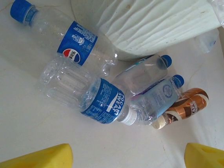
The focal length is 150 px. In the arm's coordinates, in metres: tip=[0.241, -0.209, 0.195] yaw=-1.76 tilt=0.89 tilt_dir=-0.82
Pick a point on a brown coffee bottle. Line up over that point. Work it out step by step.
Brown coffee bottle: at (184, 105)
Spot straight below the gripper: (59, 139)
Error right in the image ≈ 0.248 m
Error up in the image ≈ 0.066 m
Image right, in the arm's axes = (cos(yaw), sin(yaw)) = (cos(-1.76), sin(-1.76)) = (-0.188, -0.982)
Image up, in the arm's axes = (-sin(yaw), cos(yaw)) = (0.982, -0.188)
Move = error right · image right + error up · image up = 0.248 · (-0.188, -0.982) + 0.066 · (0.982, -0.188) = (0.018, -0.256) m
Goal = tip + move = (0.241, -0.209) + (0.018, -0.256) = (0.259, -0.465) m
Distance to move = √(0.018² + (-0.256)²) = 0.257 m
Lined up before moving (within 0.02 m)? 0.257 ≥ 0.02, so no
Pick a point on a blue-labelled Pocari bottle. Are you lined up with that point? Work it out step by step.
Blue-labelled Pocari bottle: at (92, 96)
Spot straight below the gripper: (59, 139)
Error right in the image ≈ 0.024 m
Error up in the image ≈ 0.059 m
Image right, in the arm's axes = (cos(yaw), sin(yaw)) = (cos(-1.76), sin(-1.76)) = (-0.188, -0.982)
Image up, in the arm's axes = (-sin(yaw), cos(yaw)) = (0.982, -0.188)
Move = error right · image right + error up · image up = 0.024 · (-0.188, -0.982) + 0.059 · (0.982, -0.188) = (0.053, -0.035) m
Goal = tip + move = (0.241, -0.209) + (0.053, -0.035) = (0.294, -0.244) m
Distance to move = √(0.053² + (-0.035)²) = 0.064 m
Lined up (within 0.02 m)? 0.064 ≥ 0.02, so no
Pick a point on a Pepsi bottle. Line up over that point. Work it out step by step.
Pepsi bottle: at (75, 43)
Spot straight below the gripper: (59, 139)
Error right in the image ≈ -0.004 m
Error up in the image ≈ 0.133 m
Image right, in the arm's axes = (cos(yaw), sin(yaw)) = (cos(-1.76), sin(-1.76)) = (-0.188, -0.982)
Image up, in the arm's axes = (-sin(yaw), cos(yaw)) = (0.982, -0.188)
Move = error right · image right + error up · image up = -0.004 · (-0.188, -0.982) + 0.133 · (0.982, -0.188) = (0.131, -0.021) m
Goal = tip + move = (0.241, -0.209) + (0.131, -0.021) = (0.372, -0.230) m
Distance to move = √(0.131² + (-0.021)²) = 0.133 m
Lined up before moving (within 0.02 m)? 0.133 ≥ 0.02, so no
